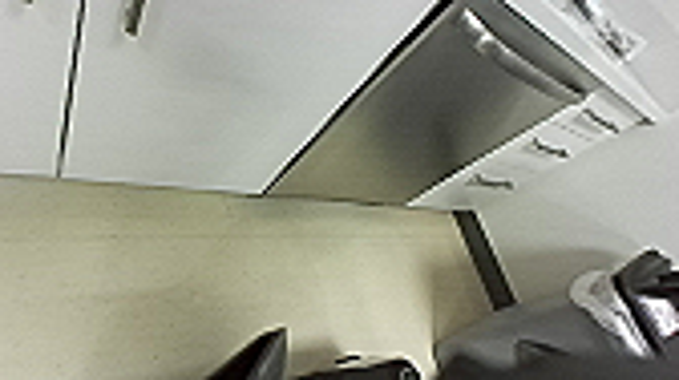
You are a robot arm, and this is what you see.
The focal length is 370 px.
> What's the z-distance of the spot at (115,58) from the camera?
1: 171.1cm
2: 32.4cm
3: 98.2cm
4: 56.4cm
4
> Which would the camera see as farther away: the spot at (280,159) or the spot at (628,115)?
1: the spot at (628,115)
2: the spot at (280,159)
1
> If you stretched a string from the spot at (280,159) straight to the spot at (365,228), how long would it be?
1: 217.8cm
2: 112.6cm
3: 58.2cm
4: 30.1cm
3
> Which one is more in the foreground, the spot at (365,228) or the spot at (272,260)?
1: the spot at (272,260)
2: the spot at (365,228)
1
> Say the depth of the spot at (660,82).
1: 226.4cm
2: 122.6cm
2
